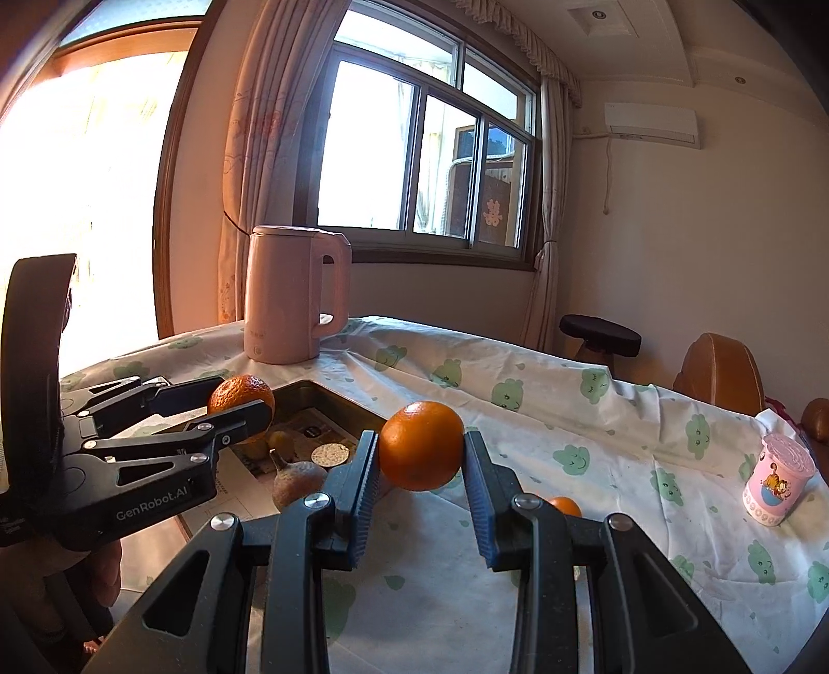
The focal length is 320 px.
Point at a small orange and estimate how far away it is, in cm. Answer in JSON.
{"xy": [421, 440], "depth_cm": 11.0}
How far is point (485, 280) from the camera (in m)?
1.923
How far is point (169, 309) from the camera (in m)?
0.867
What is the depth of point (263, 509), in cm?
21.2
